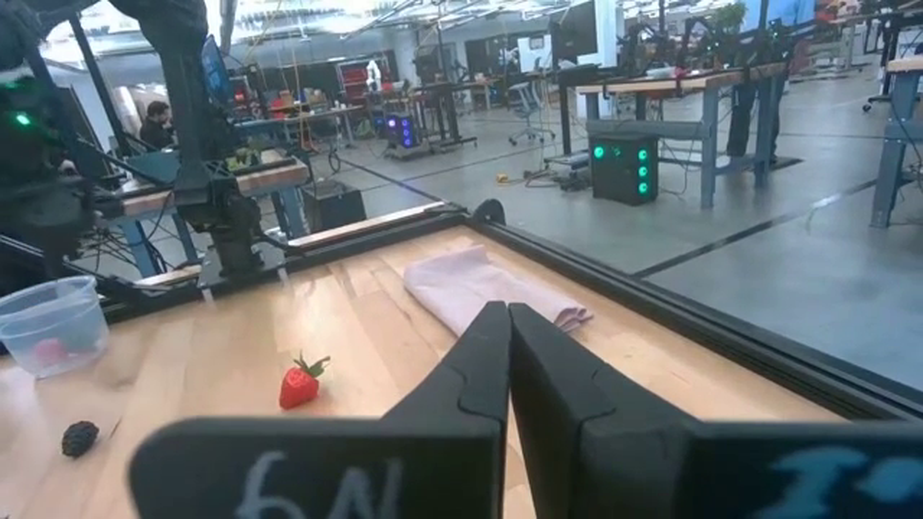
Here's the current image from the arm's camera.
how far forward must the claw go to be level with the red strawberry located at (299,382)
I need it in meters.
0.246 metres
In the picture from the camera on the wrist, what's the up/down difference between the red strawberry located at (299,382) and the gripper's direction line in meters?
Down: 0.190 metres
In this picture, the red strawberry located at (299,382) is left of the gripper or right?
Left
